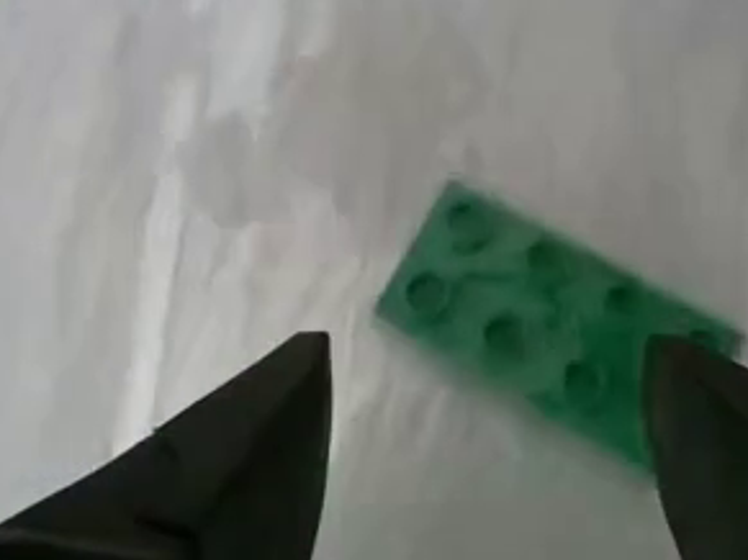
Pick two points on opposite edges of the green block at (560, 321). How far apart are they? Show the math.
Actual size ~ 3.1 cm
Edges: (520, 394), (597, 255)
Size in the image = sqrt((597 - 520)**2 + (394 - 255)**2) = 159 px
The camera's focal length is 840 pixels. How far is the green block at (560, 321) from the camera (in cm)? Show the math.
Depth = focal length * actual size / size in the image = 840 * 3.1 / 159 = 16.4 cm
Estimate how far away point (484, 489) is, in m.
0.171
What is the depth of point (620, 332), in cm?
15.6
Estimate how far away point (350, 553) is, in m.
0.168
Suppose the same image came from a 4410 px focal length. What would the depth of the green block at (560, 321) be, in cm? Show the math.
Depth = focal length * actual size / size in the image = 4410 * 3.1 / 159 = 86.0 cm
